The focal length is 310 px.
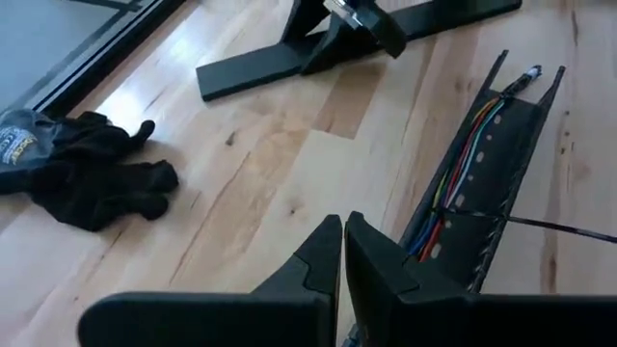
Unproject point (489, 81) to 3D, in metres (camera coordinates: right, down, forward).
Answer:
(0.187, -0.099, 0.324)

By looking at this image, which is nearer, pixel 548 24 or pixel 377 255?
pixel 377 255

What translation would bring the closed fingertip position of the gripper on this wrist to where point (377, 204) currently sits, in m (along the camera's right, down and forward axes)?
(0.046, 0.006, 0.155)

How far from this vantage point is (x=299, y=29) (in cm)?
37.0

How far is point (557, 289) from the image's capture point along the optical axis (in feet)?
0.717

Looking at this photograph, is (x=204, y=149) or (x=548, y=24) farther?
(x=548, y=24)

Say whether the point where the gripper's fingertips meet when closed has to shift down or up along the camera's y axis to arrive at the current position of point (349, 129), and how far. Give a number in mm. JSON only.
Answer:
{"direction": "up", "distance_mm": 65}

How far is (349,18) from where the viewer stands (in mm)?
312

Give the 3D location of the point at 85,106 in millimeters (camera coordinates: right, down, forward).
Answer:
(-263, -81, 361)

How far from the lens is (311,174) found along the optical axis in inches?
11.24

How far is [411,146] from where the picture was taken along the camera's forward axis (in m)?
0.293

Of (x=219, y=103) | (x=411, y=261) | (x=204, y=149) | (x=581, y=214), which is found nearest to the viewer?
(x=411, y=261)

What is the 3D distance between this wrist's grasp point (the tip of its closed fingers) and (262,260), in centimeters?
15.4

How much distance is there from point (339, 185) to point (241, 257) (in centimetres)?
10.3

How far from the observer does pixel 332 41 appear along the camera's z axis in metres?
0.326

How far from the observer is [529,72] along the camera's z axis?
322mm

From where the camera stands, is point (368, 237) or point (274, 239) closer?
point (368, 237)

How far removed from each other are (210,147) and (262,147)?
0.053m

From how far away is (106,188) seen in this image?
0.881ft

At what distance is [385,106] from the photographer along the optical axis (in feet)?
1.054

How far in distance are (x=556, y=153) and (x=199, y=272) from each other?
32.3cm

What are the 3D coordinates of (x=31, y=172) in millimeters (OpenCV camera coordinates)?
(-242, -3, 267)

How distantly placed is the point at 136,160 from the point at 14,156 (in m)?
0.098

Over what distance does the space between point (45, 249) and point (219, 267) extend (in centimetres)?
15.9

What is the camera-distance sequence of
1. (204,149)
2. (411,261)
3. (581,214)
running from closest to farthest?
(411,261)
(581,214)
(204,149)

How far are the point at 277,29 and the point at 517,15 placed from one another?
0.300 meters

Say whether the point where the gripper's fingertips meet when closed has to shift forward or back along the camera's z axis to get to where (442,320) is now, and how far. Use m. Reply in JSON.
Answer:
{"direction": "back", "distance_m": 0.068}
